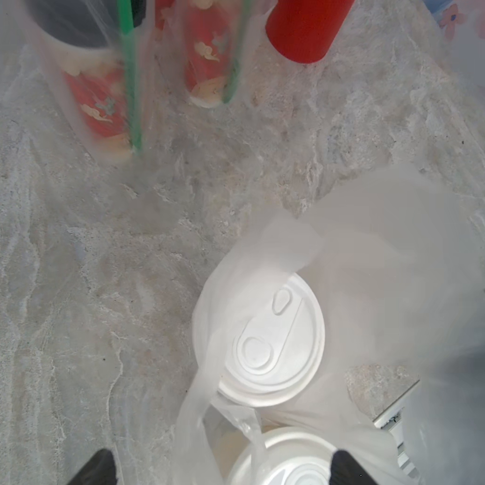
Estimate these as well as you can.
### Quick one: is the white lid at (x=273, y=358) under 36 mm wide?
No

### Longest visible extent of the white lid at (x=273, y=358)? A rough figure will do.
Around 78 mm

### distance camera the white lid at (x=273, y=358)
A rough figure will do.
Around 193 mm

